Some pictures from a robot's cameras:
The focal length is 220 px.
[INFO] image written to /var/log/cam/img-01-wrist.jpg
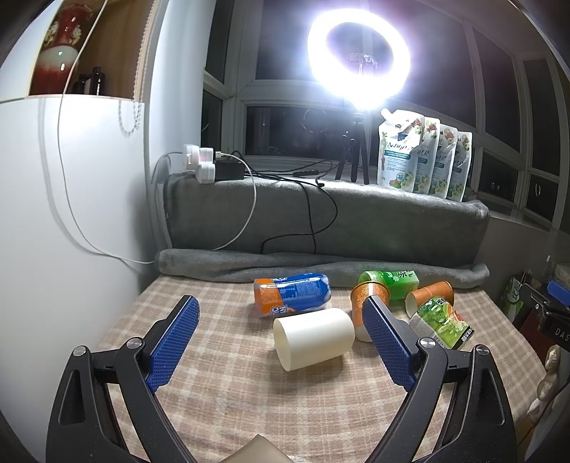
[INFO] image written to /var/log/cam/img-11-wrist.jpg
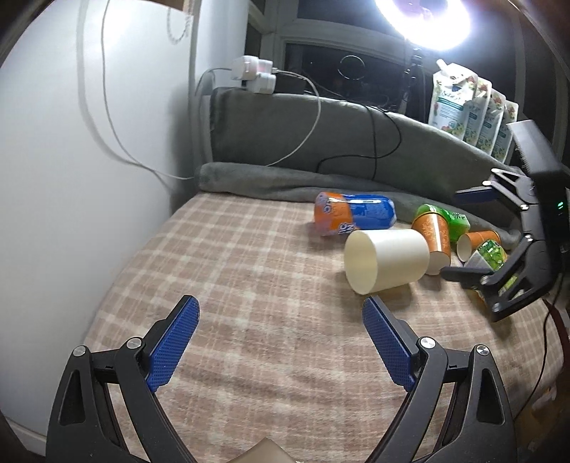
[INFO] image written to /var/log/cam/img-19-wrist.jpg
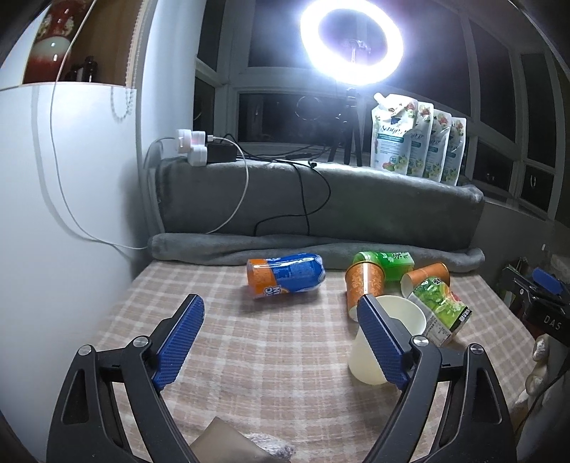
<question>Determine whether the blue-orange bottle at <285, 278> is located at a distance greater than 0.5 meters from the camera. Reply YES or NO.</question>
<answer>NO</answer>
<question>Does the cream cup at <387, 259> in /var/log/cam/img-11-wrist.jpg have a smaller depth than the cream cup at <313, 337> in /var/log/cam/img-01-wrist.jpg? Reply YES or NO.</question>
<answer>YES</answer>
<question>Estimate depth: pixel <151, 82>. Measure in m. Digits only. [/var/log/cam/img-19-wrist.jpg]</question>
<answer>0.360</answer>
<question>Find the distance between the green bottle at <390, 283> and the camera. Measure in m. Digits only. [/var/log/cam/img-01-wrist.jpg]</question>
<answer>0.359</answer>
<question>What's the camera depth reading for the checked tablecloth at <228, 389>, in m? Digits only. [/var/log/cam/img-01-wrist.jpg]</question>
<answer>0.220</answer>
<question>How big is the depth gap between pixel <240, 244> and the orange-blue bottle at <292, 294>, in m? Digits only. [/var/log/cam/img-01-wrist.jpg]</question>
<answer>0.133</answer>
